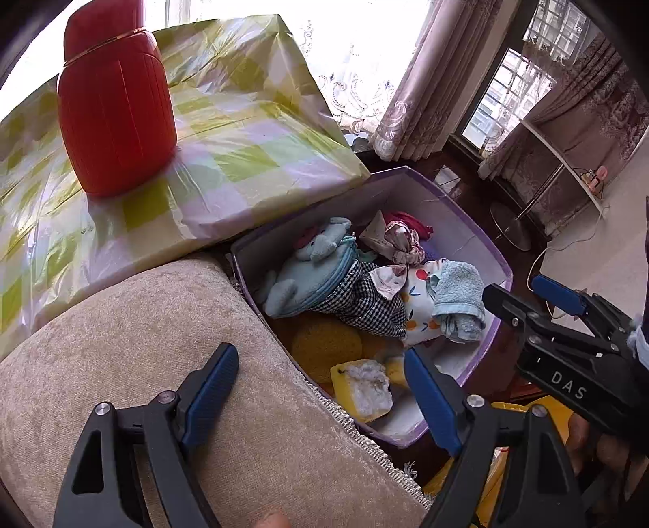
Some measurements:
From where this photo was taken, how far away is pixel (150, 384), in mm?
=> Close to 85 millimetres.
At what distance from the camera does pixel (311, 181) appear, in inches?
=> Close to 9.5 inches.
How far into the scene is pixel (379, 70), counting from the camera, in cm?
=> Somewhere near 84.4 centimetres.
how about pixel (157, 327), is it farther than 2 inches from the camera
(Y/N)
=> Y.
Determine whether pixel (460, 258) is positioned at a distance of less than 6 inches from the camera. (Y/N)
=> N.
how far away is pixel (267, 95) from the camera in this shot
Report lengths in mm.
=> Somewhere near 318 millimetres.
